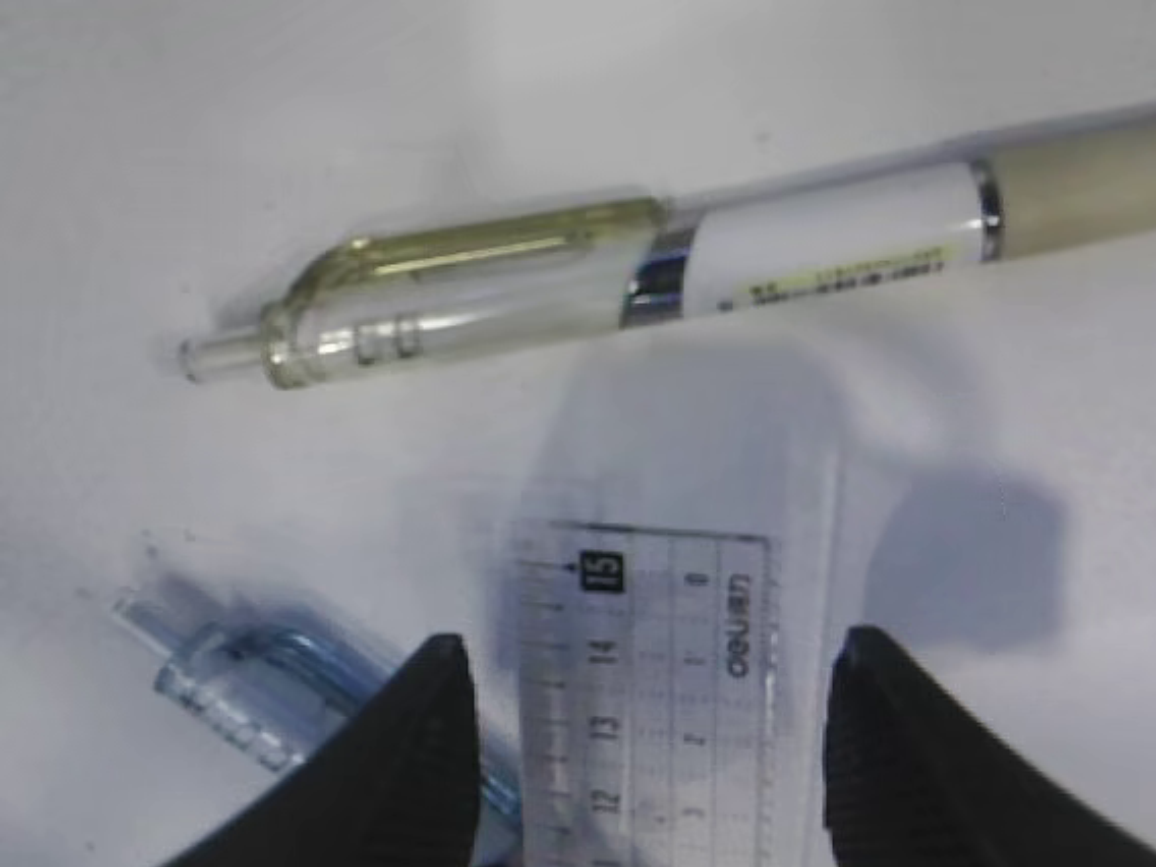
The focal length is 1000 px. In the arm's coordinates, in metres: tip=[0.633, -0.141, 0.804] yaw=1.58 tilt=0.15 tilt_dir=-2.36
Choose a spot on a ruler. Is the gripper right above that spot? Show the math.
Ruler: at (662, 754)
Going straight down, the gripper lands at: (643, 658)
Gap right in the picture ≈ 0.002 m
Gap up in the picture ≈ -0.009 m
Picture right, in the arm's axes = (cos(yaw), sin(yaw)) = (cos(1.58), sin(1.58)) = (-0.009, 1.000)
Picture up, in the arm's axes = (-sin(yaw), cos(yaw)) = (-1.000, -0.009)
Move = gap right × picture right + gap up × picture up = 0.002 × (-0.009, 1.000) + (-0.009) × (-1.000, -0.009) = (0.009, 0.002) m
Target = tip + move = (0.633, -0.141) + (0.009, 0.002) = (0.642, -0.139) m
Distance to move = √(0.009² + 0.002²) = 0.009 m
Lined up (within 0.02 m)? 0.009 < 0.02, so yes
